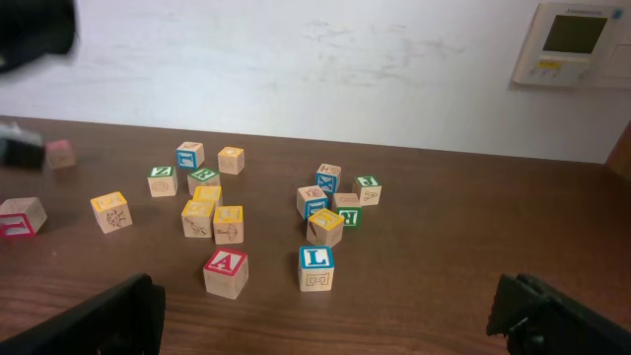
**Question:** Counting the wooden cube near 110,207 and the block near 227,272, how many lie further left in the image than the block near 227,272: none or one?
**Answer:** one

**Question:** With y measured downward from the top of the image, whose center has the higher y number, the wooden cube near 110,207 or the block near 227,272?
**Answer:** the block

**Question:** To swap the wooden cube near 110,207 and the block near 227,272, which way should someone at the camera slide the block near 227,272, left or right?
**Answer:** left

